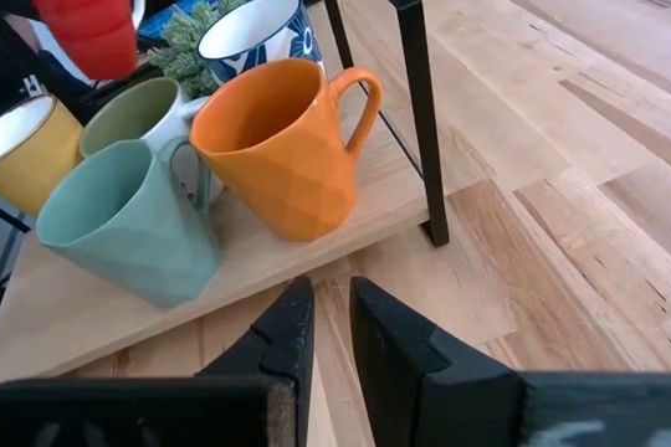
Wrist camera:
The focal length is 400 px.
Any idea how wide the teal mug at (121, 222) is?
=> Somewhere near 0.114 m.
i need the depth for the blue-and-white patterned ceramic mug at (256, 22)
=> Depth: 0.310 m.
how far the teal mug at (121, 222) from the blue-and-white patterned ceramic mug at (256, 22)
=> roughly 0.189 m
